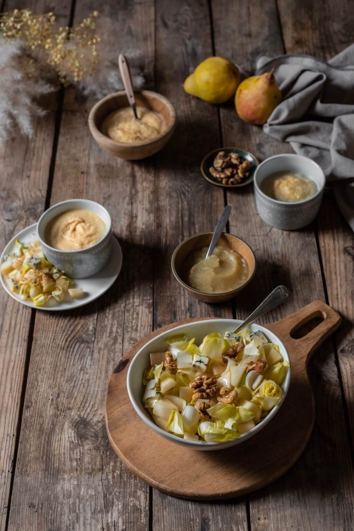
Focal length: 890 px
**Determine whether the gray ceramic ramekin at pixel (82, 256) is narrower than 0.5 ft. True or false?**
True

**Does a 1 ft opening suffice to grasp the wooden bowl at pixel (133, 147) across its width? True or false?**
True

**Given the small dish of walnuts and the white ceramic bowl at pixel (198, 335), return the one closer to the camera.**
The white ceramic bowl

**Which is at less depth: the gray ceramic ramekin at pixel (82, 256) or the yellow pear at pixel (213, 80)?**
The gray ceramic ramekin

